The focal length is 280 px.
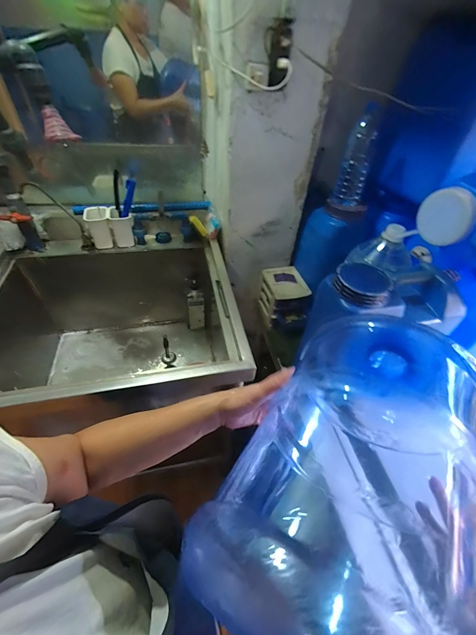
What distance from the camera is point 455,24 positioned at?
2.418 ft

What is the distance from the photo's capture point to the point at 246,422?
1.369 feet

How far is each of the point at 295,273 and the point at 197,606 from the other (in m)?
0.934

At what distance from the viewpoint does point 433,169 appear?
2.491ft

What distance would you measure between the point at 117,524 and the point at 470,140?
1029 mm

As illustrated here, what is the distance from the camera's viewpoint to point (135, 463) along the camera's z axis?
0.372m

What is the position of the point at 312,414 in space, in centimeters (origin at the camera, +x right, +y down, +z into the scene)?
(12.1, 15.8, 45.4)

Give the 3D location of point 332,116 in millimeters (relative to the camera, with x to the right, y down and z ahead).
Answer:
(301, -642, 884)

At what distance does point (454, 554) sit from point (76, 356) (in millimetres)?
1169

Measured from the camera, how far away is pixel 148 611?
24.8cm

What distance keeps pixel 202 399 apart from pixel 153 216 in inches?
30.09

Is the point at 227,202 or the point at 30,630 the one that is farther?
the point at 227,202

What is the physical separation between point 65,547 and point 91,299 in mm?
1013

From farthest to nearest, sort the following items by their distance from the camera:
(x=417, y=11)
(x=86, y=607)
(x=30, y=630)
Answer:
1. (x=417, y=11)
2. (x=86, y=607)
3. (x=30, y=630)

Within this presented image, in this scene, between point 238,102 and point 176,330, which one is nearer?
point 238,102

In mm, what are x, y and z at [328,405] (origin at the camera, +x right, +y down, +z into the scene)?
(185, 179, 568)

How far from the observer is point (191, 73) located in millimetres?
1397

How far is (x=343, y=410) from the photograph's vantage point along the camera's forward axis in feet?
1.809

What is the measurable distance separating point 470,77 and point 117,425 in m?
1.268

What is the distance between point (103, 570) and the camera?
0.772 feet

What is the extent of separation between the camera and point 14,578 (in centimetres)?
17.7

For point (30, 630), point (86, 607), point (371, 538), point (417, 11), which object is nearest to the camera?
point (30, 630)
